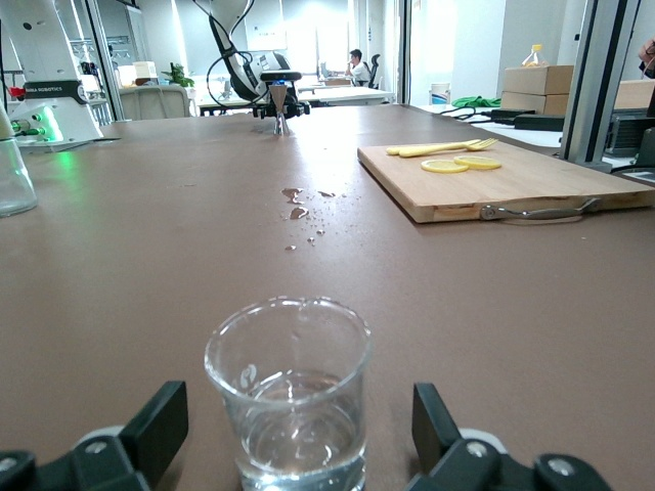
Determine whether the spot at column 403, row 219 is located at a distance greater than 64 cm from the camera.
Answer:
no
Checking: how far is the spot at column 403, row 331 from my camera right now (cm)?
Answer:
21.8 cm
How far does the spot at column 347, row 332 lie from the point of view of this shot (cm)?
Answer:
20.7 cm
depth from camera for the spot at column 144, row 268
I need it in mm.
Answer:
308 mm
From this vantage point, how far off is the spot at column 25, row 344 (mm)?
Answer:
223 mm
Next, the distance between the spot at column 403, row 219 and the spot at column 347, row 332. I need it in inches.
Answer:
7.9 in
